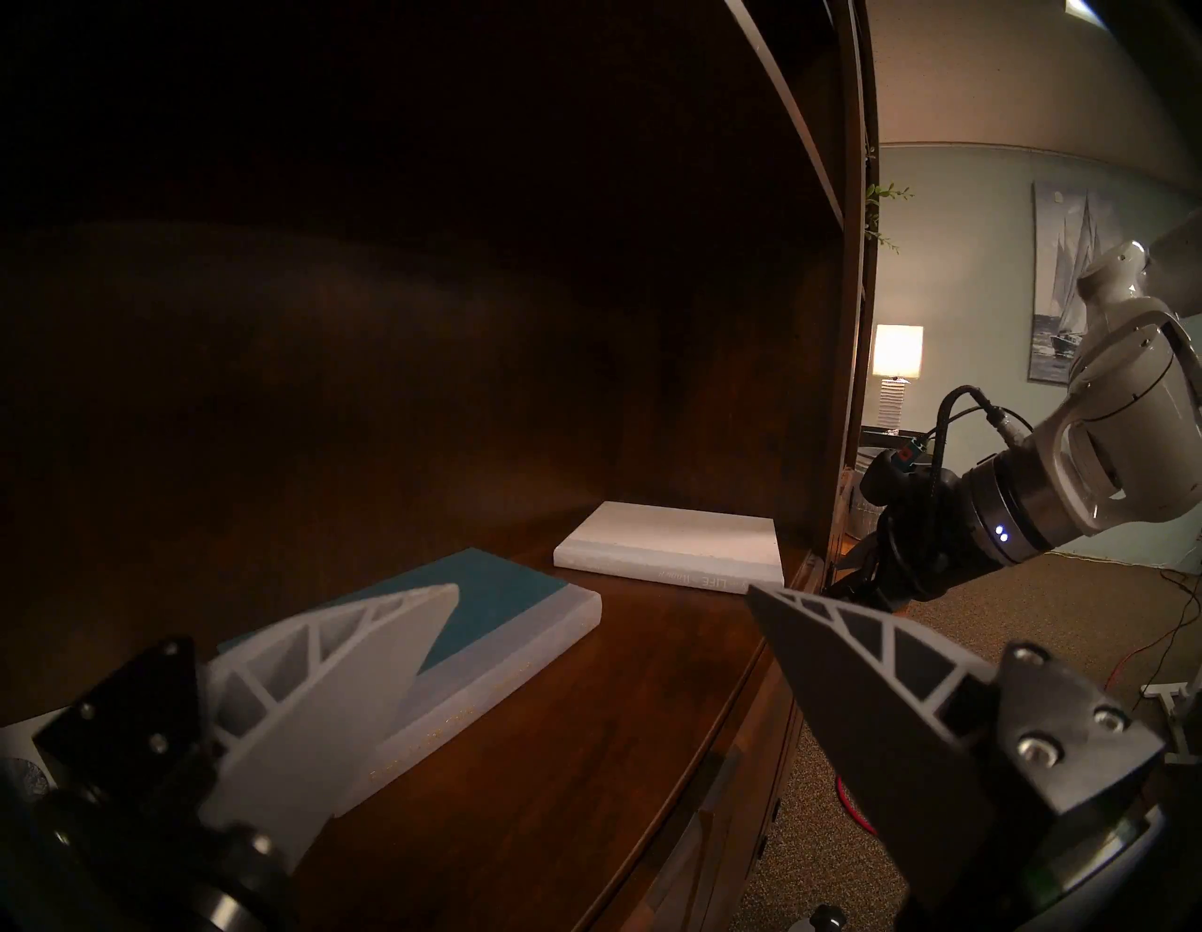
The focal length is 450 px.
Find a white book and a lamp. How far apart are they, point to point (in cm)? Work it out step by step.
White book: pixel (636, 541), depth ~ 52.0 cm
Lamp: pixel (899, 344), depth ~ 239.7 cm
Difference across the image ~ 181.9 cm
Depth difference = 239.7 - 52.0 = 187.7 cm
Total distance = sqrt(difference across the image**2 + depth difference**2) = sqrt(181.9**2 + 187.7**2) = 261.4 cm
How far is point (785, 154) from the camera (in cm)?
30.7
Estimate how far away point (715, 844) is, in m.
0.259
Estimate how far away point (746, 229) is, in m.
0.510
